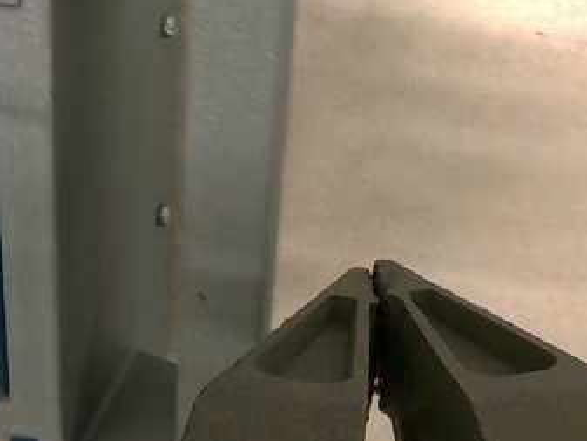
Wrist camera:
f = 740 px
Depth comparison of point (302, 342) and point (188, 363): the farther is point (188, 363).
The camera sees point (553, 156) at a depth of 209 mm.
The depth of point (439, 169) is 214 mm.
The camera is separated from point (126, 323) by 173 mm.
